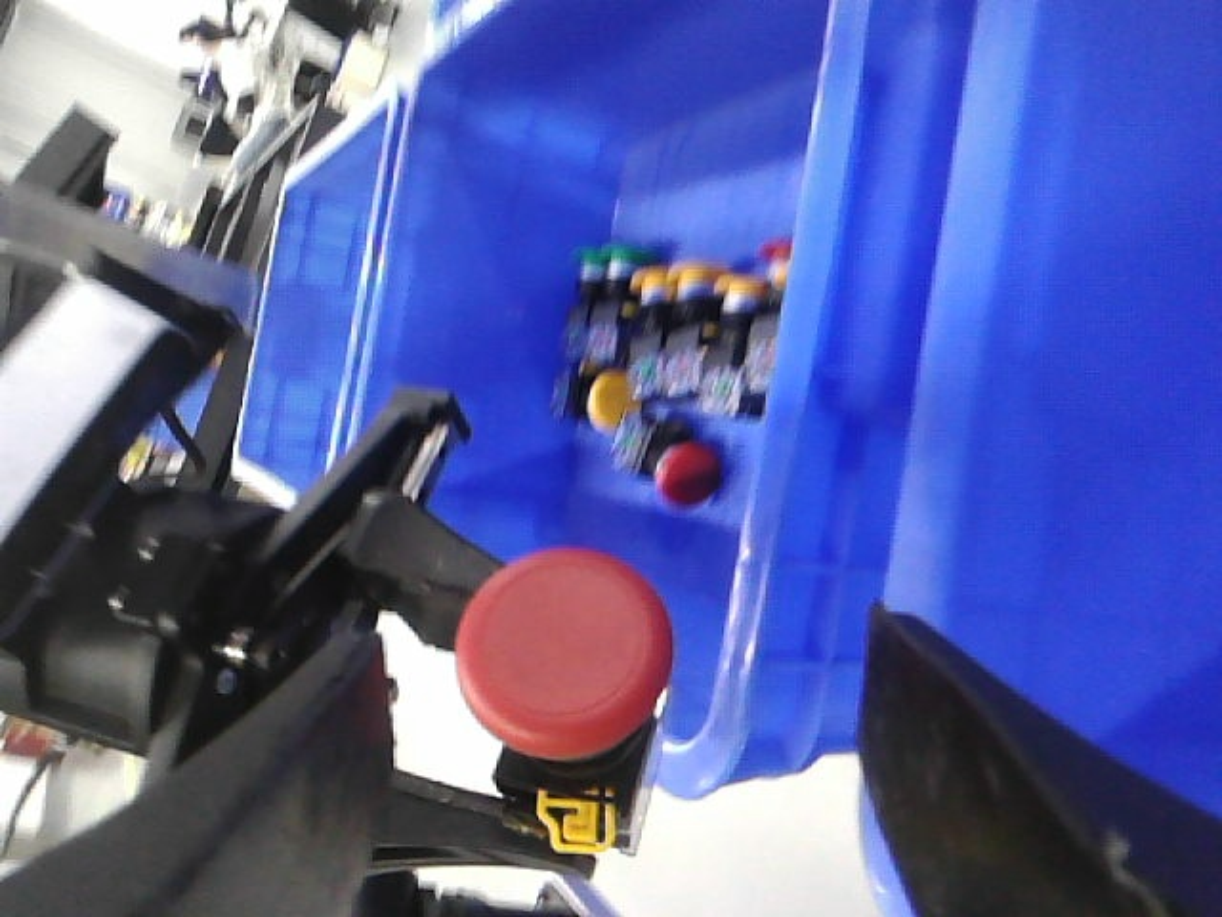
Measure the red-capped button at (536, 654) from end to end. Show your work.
Actual span ~ 3.9 cm
Opposite edges: (457, 654), (671, 654)
Span in the image = 671 - 457 = 214 px
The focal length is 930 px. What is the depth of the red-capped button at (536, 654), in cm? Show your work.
Depth = focal length * actual span / span in the image = 930 * 3.9 / 214 = 16.9 cm
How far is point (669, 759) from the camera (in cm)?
26.0
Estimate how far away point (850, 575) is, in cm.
25.8
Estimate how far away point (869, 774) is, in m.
0.115
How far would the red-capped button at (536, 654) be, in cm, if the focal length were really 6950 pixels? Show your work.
Depth = focal length * actual span / span in the image = 6950 * 3.9 / 214 = 126.7 cm
